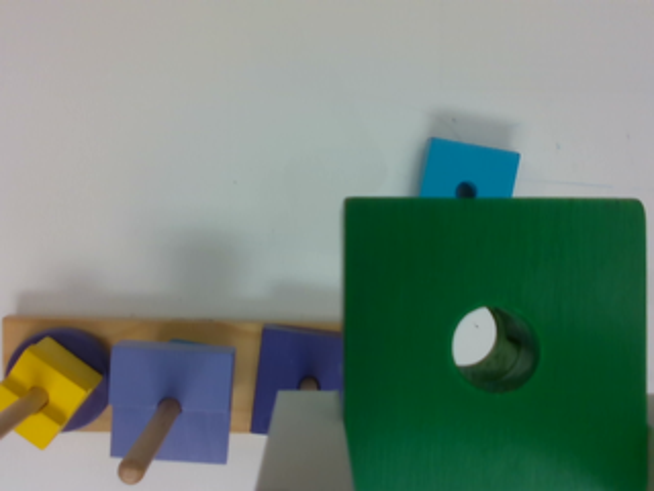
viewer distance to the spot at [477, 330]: 50.1 cm
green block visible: Y
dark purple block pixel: [297, 373]
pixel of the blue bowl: Not found
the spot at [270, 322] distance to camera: 49.3 cm
